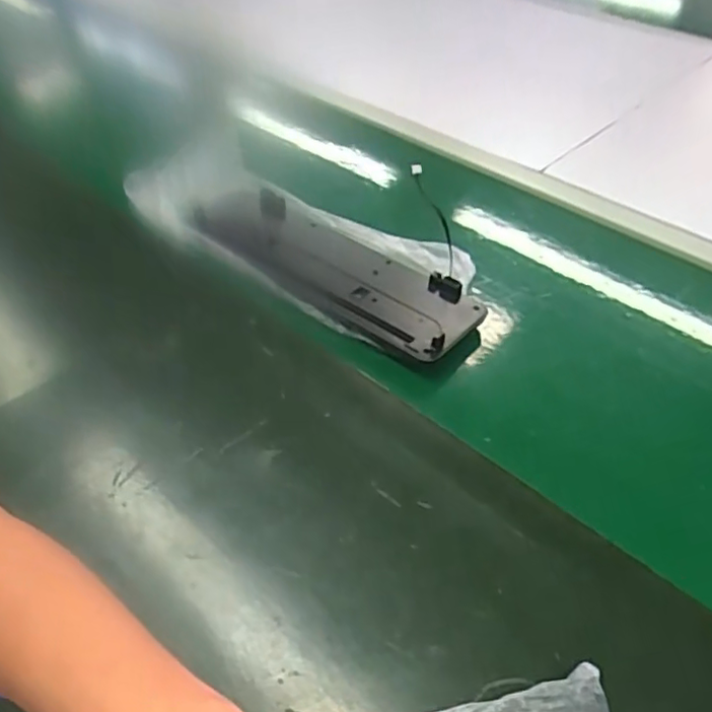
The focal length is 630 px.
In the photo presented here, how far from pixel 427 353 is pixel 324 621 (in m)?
0.26

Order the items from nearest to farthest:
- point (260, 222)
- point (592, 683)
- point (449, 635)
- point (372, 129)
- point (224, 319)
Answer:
point (592, 683)
point (449, 635)
point (224, 319)
point (260, 222)
point (372, 129)

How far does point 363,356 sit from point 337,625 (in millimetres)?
252

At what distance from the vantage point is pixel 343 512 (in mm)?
475

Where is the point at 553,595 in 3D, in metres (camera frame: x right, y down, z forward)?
(0.136, 0.166, 0.436)

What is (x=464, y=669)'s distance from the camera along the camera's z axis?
403 millimetres

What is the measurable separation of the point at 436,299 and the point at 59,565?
414 millimetres

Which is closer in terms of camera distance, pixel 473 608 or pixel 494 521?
pixel 473 608

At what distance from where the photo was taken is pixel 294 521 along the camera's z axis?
47.1 cm

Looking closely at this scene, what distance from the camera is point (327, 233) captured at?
2.367 ft

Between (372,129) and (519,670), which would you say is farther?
(372,129)

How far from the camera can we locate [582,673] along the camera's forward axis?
38.1 centimetres

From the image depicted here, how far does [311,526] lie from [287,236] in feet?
1.29

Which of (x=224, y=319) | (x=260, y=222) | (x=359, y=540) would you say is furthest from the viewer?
(x=260, y=222)

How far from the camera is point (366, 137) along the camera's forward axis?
1060 millimetres

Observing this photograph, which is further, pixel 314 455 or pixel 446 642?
pixel 314 455

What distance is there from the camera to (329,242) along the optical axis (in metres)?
0.72

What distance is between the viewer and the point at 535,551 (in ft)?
1.50

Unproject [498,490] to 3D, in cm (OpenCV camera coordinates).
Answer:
(11.2, 10.6, 49.7)

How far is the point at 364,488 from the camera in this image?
1.596ft

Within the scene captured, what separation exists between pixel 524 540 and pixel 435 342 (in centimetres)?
19.8

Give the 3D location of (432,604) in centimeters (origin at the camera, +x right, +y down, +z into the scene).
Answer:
(5.2, 17.1, 43.2)

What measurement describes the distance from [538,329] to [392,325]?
20.3 centimetres
